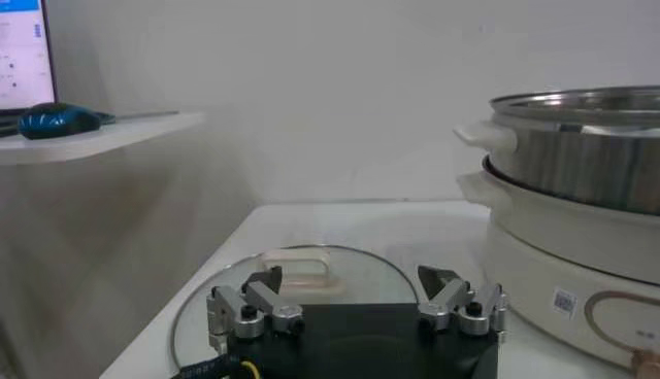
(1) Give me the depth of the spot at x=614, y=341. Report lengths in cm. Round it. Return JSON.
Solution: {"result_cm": 28}
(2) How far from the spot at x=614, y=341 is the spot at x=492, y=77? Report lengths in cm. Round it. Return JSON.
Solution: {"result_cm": 48}
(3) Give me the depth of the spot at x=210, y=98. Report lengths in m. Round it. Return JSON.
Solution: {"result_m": 0.69}
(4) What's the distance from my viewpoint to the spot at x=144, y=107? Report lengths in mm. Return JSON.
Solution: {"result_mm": 710}
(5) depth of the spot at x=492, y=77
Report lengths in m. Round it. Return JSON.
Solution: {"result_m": 0.62}
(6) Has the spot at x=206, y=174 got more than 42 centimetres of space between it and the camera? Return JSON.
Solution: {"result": true}
